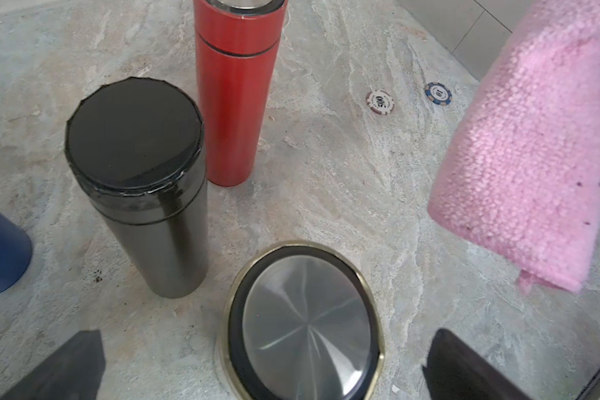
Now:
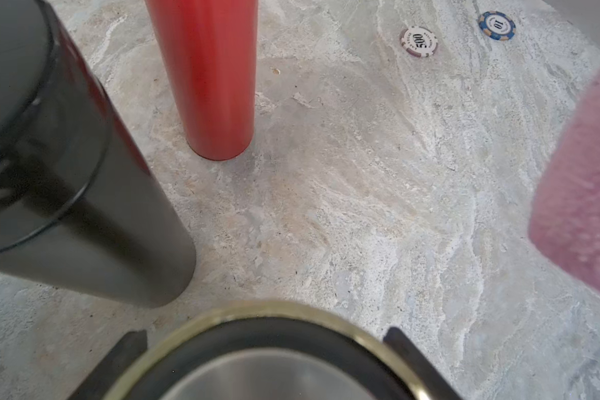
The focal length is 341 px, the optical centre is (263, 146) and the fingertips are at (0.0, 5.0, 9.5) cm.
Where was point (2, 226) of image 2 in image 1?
[148, 214]
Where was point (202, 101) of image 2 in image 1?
[222, 146]
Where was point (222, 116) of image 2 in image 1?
[233, 156]
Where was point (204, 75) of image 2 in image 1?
[230, 125]
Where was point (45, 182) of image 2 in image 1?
[177, 198]
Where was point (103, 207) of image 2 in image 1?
[186, 215]
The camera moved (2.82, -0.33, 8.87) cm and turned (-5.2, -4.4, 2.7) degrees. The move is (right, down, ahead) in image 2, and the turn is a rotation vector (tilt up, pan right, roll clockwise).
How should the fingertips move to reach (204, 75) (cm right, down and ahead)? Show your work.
Match in image 1: (230, 125)
Lens distortion: small
With the camera's turn undone = (230, 125) rotated by (5.2, 4.4, -2.7) degrees = (254, 95)
Shift in x = 254 - 204 = 50 px
Pixels from centre = 254 - 263 = -9 px
Depth = (focal length · move right - pixels from centre · move ahead) / shift = (341 · 2.82 - (-9) · 8.87) / 50 = (961.62 - (-79.83)) / 50 = 1041.45 / 50 = 20.8 cm
Right of the camera ≈ -3.6 cm
Down from the camera ≈ -4.1 cm
From the fingertips = (right, down, depth) - fingertips = (-3.6, -4.1, 20.8) - (0.0, 5.0, 9.5) = (-3.6, -9.1, 11.3) cm
Between the fingers? no
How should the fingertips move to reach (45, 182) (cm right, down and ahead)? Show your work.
Match in image 1: (177, 198)
Lens distortion: small
With the camera's turn undone = (177, 198) rotated by (5.2, 4.4, -2.7) degrees = (207, 169)
Shift in x = 207 - 45 = 162 px
Pixels from centre = 207 - 263 = -56 px
Depth = (focal length · move right - pixels from centre · move ahead) / shift = (341 · 2.82 - (-56) · 8.87) / 162 = (961.62 - (-496.72)) / 162 = 1458.34 / 162 = 9.0 cm
Right of the camera = (x - centre x) · depth / focal length = (45 - 263) · 9.0 / 341 = -5.8 cm
Down from the camera = (y - centre y) · depth / focal length = (182 - 146) · 9.0 / 341 = 1.0 cm
From the fingertips = (right, down, depth) - fingertips = (-5.8, 1.0, 9.0) - (0.0, 5.0, 9.5) = (-5.8, -4.0, -0.5) cm
Between the fingers? no
